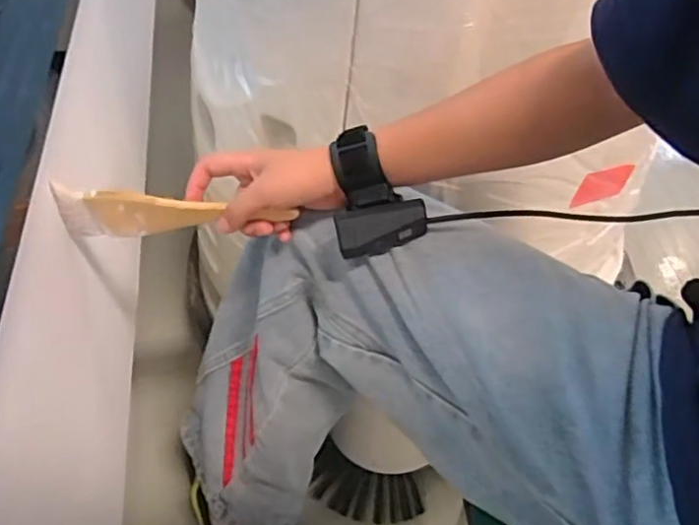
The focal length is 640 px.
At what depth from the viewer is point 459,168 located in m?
0.467

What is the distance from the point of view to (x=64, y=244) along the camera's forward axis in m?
0.614

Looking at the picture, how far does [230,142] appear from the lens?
68.4cm

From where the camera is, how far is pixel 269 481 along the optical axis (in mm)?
643

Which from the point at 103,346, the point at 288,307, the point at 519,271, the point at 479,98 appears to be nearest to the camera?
the point at 479,98

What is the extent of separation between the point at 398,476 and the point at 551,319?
422 millimetres

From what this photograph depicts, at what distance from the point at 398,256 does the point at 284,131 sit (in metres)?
0.198

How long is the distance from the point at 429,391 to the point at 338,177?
18.2 cm

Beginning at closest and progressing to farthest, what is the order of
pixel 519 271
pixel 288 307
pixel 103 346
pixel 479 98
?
pixel 479 98 < pixel 519 271 < pixel 288 307 < pixel 103 346

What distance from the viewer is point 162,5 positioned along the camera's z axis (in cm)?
195.4

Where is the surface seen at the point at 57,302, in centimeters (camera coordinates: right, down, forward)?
(-27.5, 3.8, 62.0)

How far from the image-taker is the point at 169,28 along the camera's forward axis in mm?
1949

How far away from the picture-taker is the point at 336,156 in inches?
18.85

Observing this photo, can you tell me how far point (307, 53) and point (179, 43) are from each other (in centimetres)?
154.8

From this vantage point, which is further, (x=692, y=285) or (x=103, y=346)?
(x=103, y=346)

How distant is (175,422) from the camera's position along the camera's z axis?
2.873ft

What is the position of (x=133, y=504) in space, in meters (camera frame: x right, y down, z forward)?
(-0.265, 0.299, 0.803)

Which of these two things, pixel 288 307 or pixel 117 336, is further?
pixel 117 336

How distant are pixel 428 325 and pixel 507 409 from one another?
0.085 meters

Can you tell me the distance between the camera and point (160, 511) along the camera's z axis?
810 mm

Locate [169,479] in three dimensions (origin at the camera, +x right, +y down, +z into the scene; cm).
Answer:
(-23.0, 27.9, 83.6)

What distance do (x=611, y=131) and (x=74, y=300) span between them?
503 mm

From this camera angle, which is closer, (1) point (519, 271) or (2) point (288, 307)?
(1) point (519, 271)
